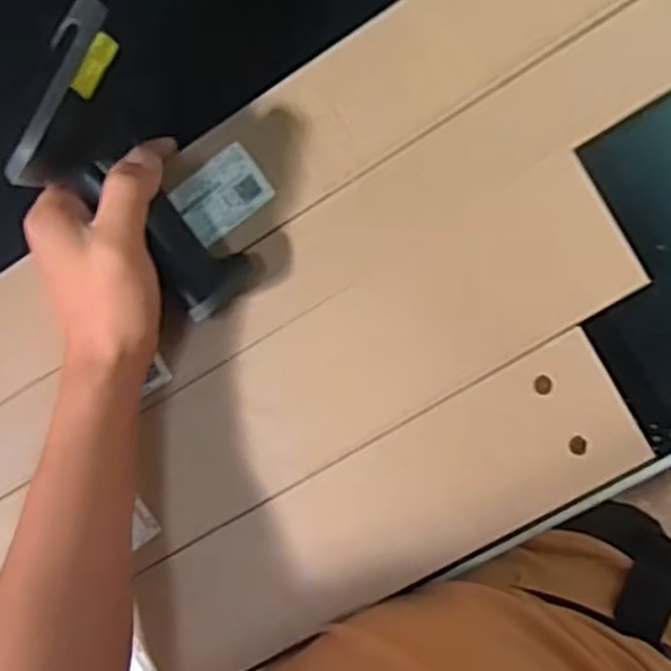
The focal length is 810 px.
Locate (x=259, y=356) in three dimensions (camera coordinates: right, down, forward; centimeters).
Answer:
(-4.6, 1.4, 48.6)

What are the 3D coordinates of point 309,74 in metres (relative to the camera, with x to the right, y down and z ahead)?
(-0.016, -0.148, 0.485)

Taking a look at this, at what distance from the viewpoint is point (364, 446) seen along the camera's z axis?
477mm

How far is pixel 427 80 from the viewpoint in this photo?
0.476 metres

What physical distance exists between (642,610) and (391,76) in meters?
0.350

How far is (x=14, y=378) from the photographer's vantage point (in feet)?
1.687

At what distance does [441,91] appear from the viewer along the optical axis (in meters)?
0.475

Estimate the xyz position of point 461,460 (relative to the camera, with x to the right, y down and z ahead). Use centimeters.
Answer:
(7.4, 7.4, 47.3)

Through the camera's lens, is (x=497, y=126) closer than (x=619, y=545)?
Yes

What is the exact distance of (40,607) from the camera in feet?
1.331

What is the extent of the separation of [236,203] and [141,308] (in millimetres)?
99

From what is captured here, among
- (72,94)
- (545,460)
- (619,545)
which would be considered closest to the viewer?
(72,94)

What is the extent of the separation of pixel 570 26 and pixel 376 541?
1.006 ft

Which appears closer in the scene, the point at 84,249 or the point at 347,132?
the point at 84,249

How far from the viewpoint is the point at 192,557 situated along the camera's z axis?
19.27 inches

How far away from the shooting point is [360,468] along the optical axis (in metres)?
0.477

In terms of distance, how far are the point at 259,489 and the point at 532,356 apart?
0.179 m

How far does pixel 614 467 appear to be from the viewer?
0.463m

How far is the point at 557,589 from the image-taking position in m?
0.507

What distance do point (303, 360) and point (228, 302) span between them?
0.057 metres

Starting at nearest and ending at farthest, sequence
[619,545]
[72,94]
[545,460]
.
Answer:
1. [72,94]
2. [545,460]
3. [619,545]

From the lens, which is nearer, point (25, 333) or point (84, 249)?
point (84, 249)

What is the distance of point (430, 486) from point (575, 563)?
137mm
